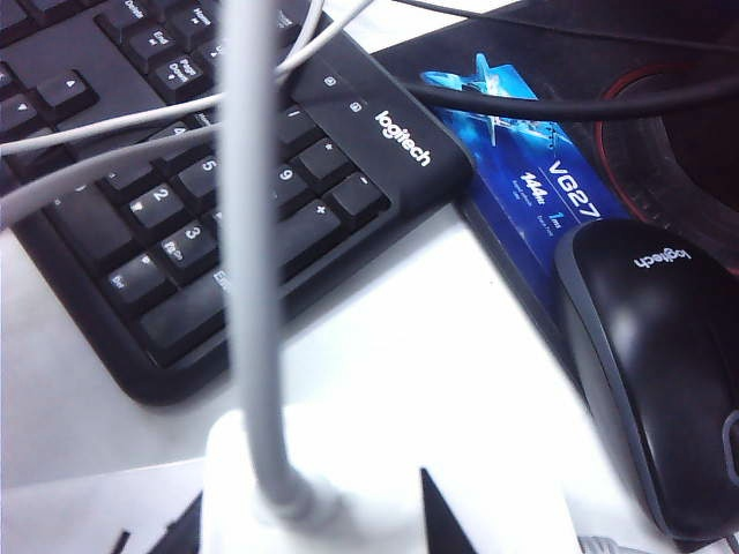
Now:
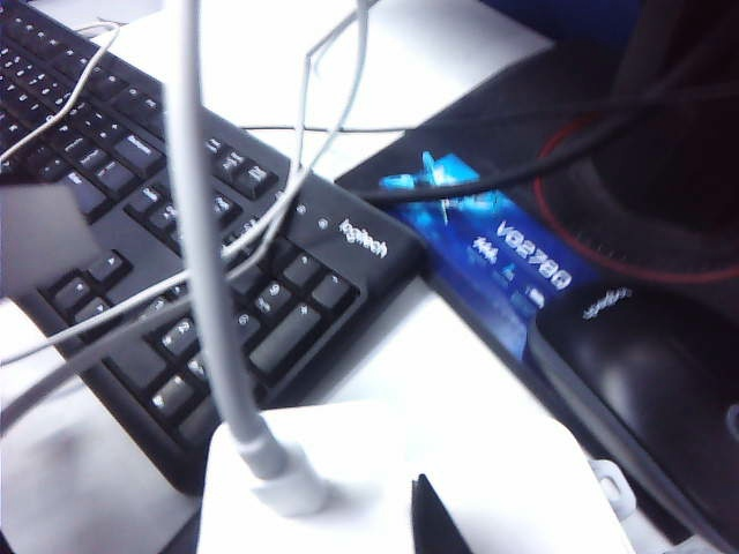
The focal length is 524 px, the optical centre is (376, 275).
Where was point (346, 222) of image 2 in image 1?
[385, 114]
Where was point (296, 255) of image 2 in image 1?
[317, 139]
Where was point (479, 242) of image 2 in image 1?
[527, 179]
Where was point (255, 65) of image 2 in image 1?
out of view
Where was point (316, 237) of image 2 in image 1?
[344, 121]
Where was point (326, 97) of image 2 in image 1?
out of view
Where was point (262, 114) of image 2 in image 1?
out of view
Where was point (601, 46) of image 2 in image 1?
out of view
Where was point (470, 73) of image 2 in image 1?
out of view
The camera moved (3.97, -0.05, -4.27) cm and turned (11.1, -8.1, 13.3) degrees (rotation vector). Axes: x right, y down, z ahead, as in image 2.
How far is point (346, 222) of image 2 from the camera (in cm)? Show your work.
Same point in image 1: (385, 114)
Lens distortion: small
Without the rotation = (385, 114) rotated by (-11.1, 8.1, -13.3) degrees = (433, 212)
Disparity in x = 433 - 346 = 87 px
Pixels from centre = 433 - 376 = 57 px
Depth = (focal length * move right - pixels from centre * move ahead) / disparity = (524 * 3.97 - 57 * (-4.27)) / 87 = (2080.28 - (-243.39)) / 87 = 2323.67 / 87 = 26.7 cm
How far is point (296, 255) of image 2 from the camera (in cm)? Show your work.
Same point in image 1: (317, 139)
Lens distortion: small
Without the rotation = (317, 139) rotated by (-11.1, 8.1, -13.3) degrees = (374, 251)
Disparity in x = 374 - 296 = 78 px
Pixels from centre = 374 - 376 = -2 px
Depth = (focal length * move right - pixels from centre * move ahead) / disparity = (524 * 3.97 - (-2) * (-4.27)) / 78 = (2080.28 - 8.54) / 78 = 2071.74 / 78 = 26.6 cm
